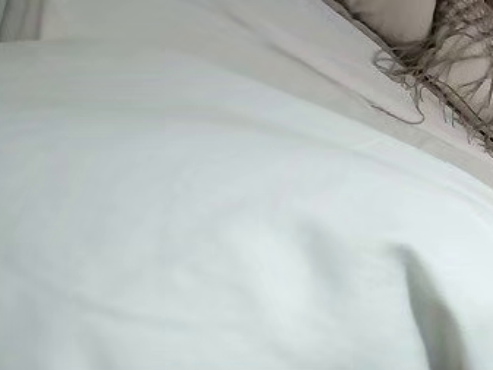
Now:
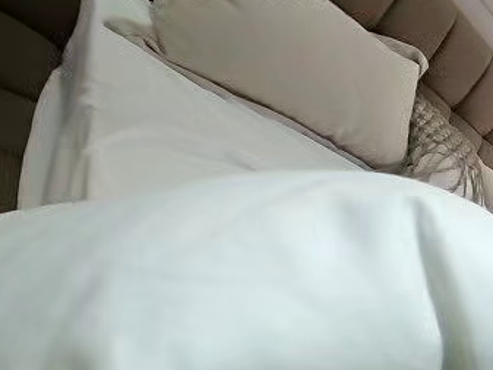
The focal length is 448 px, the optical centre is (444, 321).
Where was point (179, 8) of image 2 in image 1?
out of view
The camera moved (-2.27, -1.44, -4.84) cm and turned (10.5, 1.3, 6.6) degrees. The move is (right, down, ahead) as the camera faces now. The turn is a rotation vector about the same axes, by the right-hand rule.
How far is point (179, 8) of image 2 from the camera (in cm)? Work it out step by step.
Match in image 1: out of view, so can't triangulate
Estimated depth: about 76.9 cm
